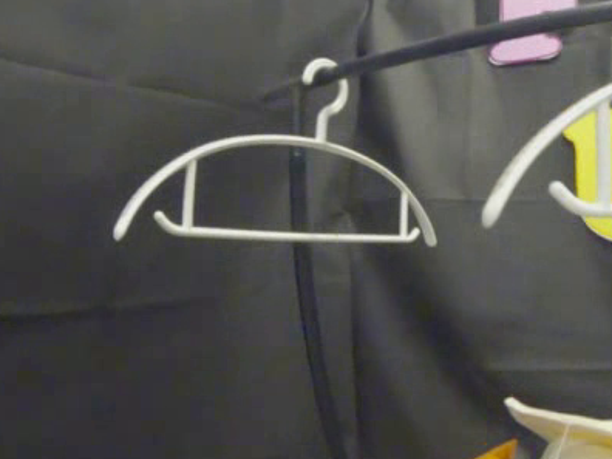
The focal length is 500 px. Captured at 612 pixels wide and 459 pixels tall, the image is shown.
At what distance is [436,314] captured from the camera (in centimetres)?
101.8

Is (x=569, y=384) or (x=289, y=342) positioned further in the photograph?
(x=289, y=342)

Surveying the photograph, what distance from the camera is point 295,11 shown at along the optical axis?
3.867 ft

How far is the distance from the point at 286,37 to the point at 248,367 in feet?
2.785

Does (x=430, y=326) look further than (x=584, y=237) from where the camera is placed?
Yes

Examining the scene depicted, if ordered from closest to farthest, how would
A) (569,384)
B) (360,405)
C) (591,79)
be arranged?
(569,384) < (591,79) < (360,405)

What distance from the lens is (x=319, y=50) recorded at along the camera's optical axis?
123.2 cm

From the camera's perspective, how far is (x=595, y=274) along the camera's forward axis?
82.8 centimetres

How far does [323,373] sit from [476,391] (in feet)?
1.590

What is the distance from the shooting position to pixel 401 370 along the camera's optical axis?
104.8 cm

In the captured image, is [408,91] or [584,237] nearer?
[584,237]

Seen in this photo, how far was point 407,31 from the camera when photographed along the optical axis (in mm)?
1273

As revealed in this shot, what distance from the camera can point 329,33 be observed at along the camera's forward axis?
49.67 inches

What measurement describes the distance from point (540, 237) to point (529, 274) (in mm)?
91

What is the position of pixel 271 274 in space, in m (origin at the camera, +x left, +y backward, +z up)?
(0.078, -1.058, -0.106)

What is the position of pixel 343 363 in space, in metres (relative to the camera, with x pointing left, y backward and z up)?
(-0.067, -1.110, -0.347)

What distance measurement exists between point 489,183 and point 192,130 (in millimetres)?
652

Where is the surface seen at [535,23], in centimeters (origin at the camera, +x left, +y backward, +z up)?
(-18.1, -35.2, 20.1)

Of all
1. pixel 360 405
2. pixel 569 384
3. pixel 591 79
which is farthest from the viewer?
pixel 360 405

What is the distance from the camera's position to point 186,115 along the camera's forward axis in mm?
957

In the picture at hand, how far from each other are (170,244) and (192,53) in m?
0.432

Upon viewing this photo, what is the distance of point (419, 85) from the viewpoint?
118.5cm

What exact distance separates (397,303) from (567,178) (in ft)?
1.596
